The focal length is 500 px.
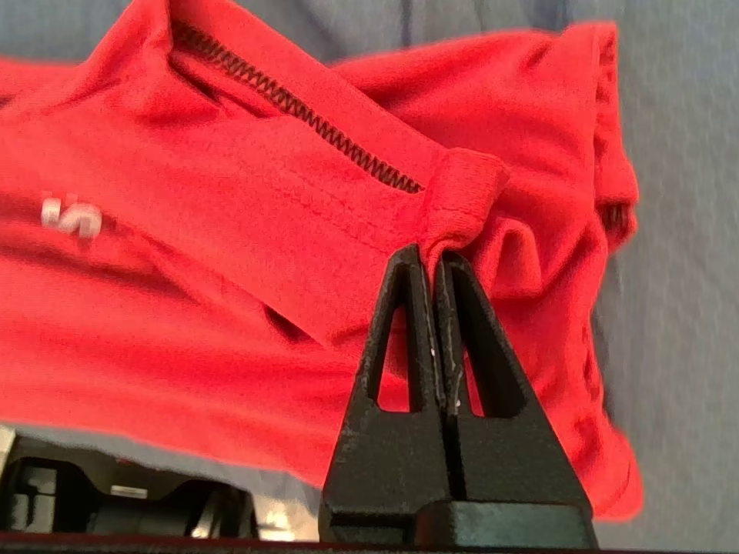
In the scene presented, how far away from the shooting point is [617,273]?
0.185m

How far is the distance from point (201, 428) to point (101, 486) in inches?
21.46

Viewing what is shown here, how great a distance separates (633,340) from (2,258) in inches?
9.60

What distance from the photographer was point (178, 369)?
185 millimetres

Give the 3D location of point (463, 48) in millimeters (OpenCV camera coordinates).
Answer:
(31, -75, 161)

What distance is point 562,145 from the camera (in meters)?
0.160

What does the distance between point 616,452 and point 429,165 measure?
11.6cm

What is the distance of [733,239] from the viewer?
0.597 ft

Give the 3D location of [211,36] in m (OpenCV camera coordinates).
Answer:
(-0.054, -0.082, 0.170)

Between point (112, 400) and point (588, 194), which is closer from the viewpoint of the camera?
point (588, 194)

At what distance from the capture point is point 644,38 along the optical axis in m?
0.185

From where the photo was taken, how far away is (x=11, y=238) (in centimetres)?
19.6

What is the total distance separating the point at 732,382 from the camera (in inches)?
7.30

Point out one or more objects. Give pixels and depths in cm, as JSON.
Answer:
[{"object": "red garment", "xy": [212, 231], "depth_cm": 17.0}]

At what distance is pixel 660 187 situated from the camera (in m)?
0.184

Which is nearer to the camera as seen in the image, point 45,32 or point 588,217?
point 588,217

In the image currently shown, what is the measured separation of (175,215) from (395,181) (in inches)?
3.02
